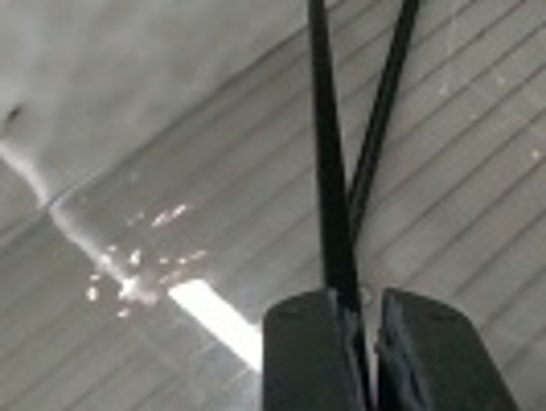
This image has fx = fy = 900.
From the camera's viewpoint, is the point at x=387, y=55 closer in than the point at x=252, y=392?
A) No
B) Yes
A)
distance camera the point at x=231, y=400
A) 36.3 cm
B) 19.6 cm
B)
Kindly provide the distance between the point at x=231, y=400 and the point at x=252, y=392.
0.5 cm
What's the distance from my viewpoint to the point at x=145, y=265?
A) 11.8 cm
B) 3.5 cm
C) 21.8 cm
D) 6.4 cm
C)
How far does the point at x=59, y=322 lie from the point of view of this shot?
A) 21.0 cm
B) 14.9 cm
A)
